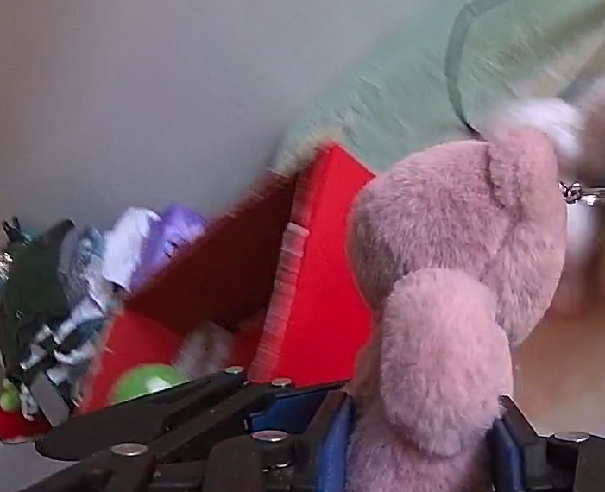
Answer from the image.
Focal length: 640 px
How much greater is the camera distance to point (x=518, y=45) than to the mauve teddy near (x=450, y=311)? Use a full sentence.
The range offset of point (x=518, y=45) beyond the mauve teddy near (x=450, y=311) is 41.5 centimeters.
between the red box near (x=285, y=284) and point (x=20, y=206) which is further from camera
Use a full sentence.
Depth comparison of the red box near (x=285, y=284) and point (x=20, y=206): the farther is point (x=20, y=206).
Can you tell how far point (x=435, y=381) is from the camera? Use a full sentence.
Point (x=435, y=381) sits 11.5 centimeters from the camera.
From the camera's point of view, is point (x=90, y=202) more than 220 centimeters away? True or false?
False
Which is nearer to the camera, would you say: point (x=465, y=294) or point (x=168, y=141)? Use a full sentence.
Point (x=465, y=294) and point (x=168, y=141) differ in depth, and the closer of them is point (x=465, y=294).
What's the distance to point (x=490, y=210) from the camera position? Use a full sentence.
Looking through the camera, point (x=490, y=210) is about 13.9 centimeters away.
how far apart the mauve teddy near (x=450, y=311) and the red box near (x=285, y=284)
Use a full sentence.
A straight line from the mauve teddy near (x=450, y=311) to the red box near (x=285, y=284) would be 18.6 centimeters long.
Give me the direct distance from point (x=518, y=45) to point (x=465, y=294). Use a full sentence.
A straight line from point (x=518, y=45) to point (x=465, y=294) would be 47.9 centimeters long.
